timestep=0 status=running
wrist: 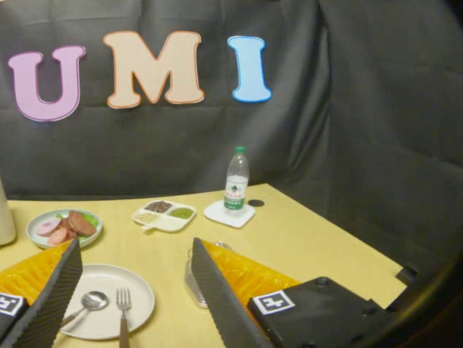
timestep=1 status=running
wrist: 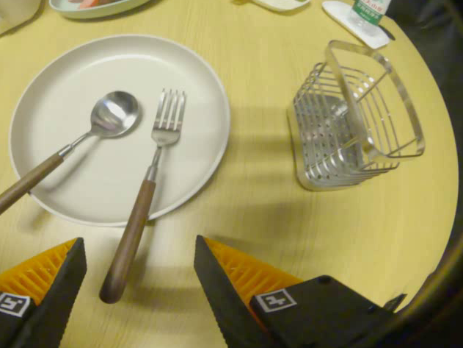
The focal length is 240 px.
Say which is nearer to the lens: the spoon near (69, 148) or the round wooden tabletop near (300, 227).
the spoon
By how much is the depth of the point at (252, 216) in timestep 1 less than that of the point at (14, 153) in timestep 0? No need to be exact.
16 in
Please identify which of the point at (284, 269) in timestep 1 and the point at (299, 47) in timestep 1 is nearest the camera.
the point at (284, 269) in timestep 1
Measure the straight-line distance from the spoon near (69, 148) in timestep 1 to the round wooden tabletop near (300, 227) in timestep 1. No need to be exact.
9 in
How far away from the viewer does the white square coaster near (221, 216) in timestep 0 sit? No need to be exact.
28 in
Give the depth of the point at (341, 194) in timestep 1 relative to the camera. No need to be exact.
9 in
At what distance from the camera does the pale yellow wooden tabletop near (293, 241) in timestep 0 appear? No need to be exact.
24 in
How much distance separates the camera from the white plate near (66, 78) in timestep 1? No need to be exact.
8 in
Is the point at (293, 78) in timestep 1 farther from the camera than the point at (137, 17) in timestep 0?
no
